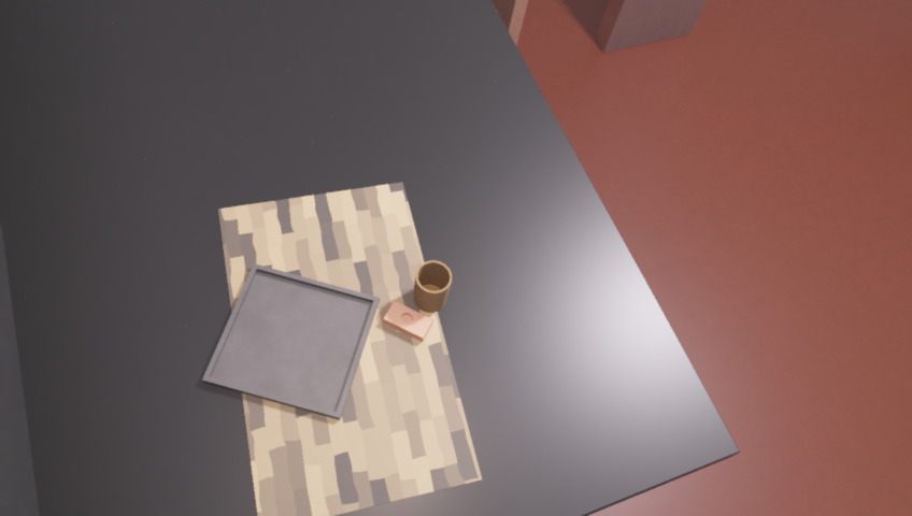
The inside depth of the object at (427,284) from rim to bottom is 7.2 cm.
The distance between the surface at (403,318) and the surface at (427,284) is 7.4 cm.
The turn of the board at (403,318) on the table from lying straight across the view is 25 degrees.
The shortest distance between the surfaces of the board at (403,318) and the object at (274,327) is 1.6 cm.
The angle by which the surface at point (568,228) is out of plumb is 90 degrees.
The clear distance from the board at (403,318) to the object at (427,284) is 1.1 cm.
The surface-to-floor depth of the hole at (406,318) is 0.7 cm.
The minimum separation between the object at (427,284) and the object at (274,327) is 5.3 cm.
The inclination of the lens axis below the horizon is 60 degrees.
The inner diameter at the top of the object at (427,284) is 4.9 cm.
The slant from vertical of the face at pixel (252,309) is 90 degrees.
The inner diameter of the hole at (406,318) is 1.8 cm.
